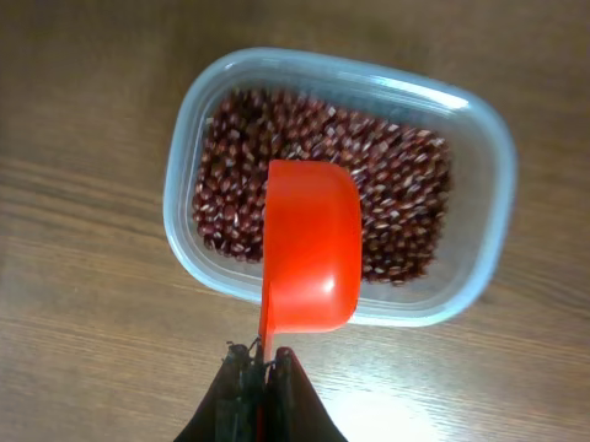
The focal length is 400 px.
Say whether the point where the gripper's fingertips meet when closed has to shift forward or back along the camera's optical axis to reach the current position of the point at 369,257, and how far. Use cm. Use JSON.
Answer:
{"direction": "forward", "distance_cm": 13.6}

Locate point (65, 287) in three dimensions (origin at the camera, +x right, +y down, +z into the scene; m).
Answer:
(-0.149, 0.044, 0.249)

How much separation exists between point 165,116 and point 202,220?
93mm

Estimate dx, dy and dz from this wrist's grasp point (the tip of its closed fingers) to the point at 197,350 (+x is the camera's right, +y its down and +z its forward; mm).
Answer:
(-58, 51, 165)

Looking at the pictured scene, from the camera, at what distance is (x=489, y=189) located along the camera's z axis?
19.6 cm

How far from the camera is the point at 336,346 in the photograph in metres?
0.268

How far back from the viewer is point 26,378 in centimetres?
25.1

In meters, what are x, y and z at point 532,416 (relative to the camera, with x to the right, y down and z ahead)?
(0.163, 0.135, 0.284)

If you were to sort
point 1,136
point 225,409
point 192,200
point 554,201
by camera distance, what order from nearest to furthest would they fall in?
point 225,409, point 192,200, point 1,136, point 554,201

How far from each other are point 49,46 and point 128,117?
66 millimetres

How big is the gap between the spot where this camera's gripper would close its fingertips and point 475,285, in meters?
0.136

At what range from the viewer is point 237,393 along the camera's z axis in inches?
2.72

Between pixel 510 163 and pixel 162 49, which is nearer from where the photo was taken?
pixel 510 163

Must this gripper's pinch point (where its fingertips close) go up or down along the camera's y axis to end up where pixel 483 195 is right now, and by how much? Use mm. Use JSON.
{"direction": "up", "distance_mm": 47}

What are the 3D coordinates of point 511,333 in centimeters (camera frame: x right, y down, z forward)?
(14.6, 7.6, 27.9)

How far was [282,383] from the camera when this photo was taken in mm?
73

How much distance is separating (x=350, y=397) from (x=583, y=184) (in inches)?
8.28

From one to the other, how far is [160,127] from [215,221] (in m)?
0.091

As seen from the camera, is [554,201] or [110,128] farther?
[554,201]

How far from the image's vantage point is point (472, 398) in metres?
0.280

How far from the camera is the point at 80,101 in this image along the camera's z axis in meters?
0.243

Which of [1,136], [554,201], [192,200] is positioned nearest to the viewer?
[192,200]

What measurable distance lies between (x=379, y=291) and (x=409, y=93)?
0.337ft

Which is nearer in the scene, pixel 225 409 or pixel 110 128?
pixel 225 409

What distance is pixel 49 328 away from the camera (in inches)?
9.85

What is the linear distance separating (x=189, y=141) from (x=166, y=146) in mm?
74

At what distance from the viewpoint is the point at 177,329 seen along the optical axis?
0.258 metres
